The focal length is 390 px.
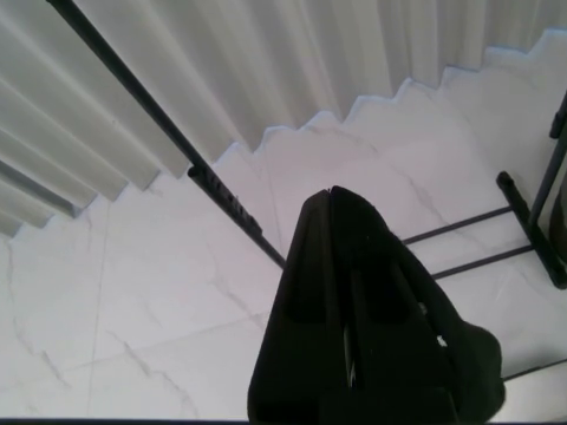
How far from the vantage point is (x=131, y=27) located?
46.92 inches

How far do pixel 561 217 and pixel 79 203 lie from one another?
74.86 inches

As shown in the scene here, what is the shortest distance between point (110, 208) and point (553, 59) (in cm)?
195.4

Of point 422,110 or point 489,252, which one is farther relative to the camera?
point 422,110

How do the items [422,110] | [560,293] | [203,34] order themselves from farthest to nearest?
[422,110] → [203,34] → [560,293]

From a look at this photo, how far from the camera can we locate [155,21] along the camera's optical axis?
1.194 m

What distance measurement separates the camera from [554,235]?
106.9 cm

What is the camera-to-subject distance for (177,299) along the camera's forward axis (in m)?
1.455

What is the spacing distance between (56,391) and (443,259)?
4.832 feet

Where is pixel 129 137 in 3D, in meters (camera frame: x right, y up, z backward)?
(-0.612, 0.299, -1.549)

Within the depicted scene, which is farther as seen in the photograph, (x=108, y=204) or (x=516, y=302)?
(x=108, y=204)

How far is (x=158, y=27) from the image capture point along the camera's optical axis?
47.88 inches

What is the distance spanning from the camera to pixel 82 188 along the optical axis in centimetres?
176.3

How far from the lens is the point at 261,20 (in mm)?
1256

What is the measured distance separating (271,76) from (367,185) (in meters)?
0.546

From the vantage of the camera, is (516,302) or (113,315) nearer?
(516,302)

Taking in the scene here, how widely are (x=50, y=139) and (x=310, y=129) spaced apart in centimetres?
102.3

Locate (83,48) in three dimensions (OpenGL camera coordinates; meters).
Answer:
(-0.630, 0.517, -1.225)

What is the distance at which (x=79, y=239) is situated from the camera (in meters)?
1.767

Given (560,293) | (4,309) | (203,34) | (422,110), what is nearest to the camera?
(560,293)

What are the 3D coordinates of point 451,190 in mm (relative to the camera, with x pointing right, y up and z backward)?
(584, 75, -1296)

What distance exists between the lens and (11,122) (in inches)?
54.66

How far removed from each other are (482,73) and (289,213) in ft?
3.102
